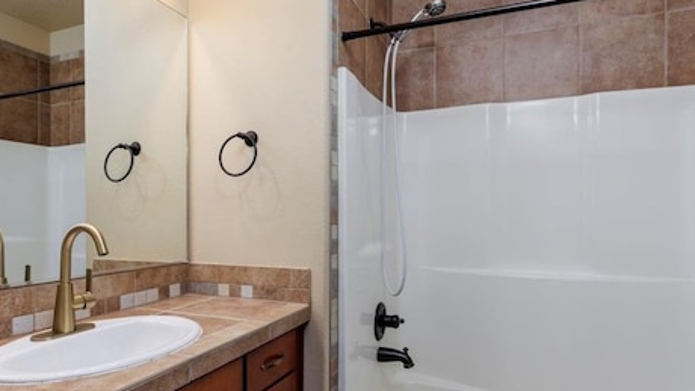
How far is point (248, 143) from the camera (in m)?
1.51
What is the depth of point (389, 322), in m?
1.82
